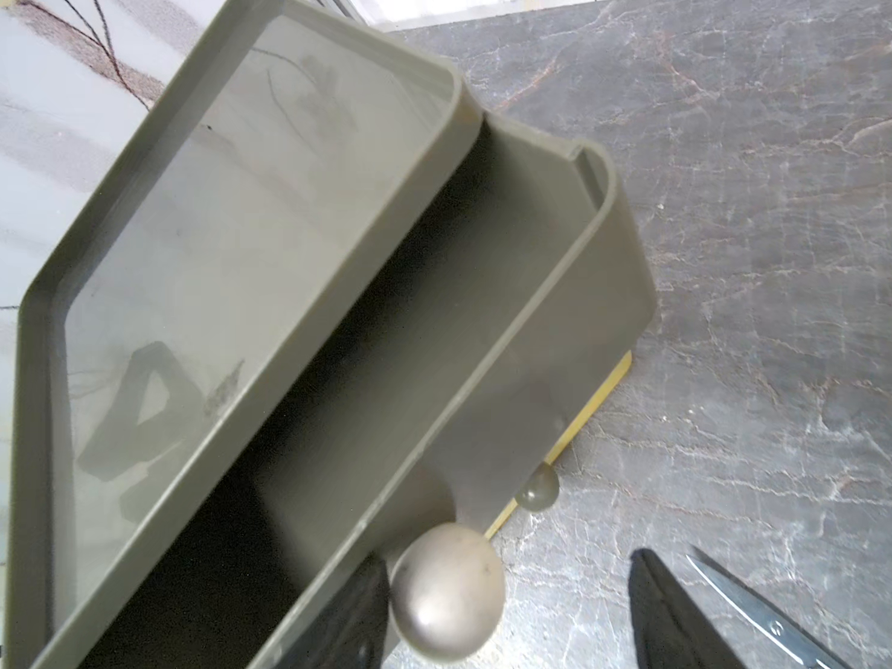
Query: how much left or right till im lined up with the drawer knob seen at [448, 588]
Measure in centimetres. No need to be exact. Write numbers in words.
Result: Left: one centimetre.
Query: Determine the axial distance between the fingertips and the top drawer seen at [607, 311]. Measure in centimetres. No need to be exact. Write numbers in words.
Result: Three centimetres.
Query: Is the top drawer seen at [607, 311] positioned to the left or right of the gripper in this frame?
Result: Right.
